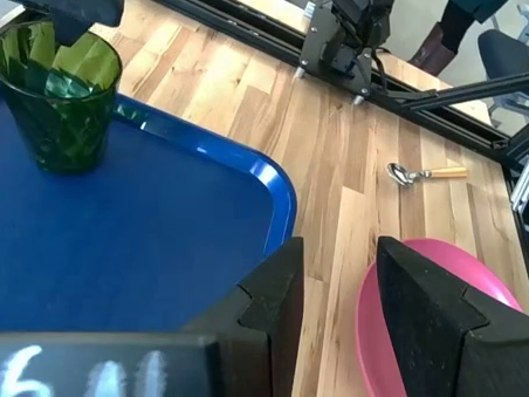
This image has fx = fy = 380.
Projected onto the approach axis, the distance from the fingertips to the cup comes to 10in.
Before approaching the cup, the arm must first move 9in left and 1in up.
